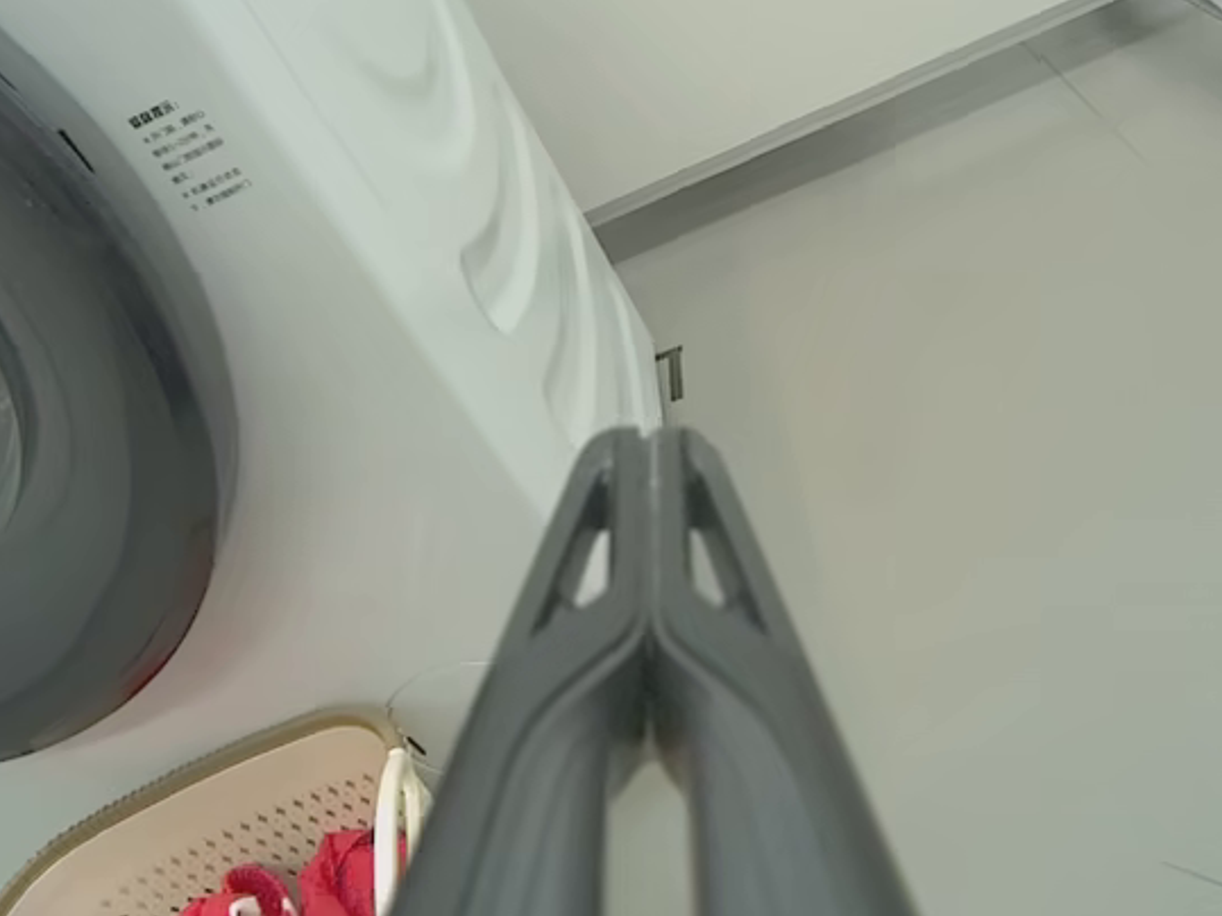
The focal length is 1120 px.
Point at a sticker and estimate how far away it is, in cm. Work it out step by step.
Position in the image: (177, 132)
Edge pixels: (160, 102), (219, 204)
Size in the image = √((219 - 160)² + (204 - 102)²) = 118 px
True size ≈ 4.2 cm
Distance from the camera = focal length · true size / size in the image = 1120 · 4.2 / 118 = 39.9 cm
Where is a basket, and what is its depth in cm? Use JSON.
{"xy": [248, 808], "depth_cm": 61.3}
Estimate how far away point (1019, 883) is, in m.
0.483
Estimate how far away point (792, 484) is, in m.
0.761
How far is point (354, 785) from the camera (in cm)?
60.0
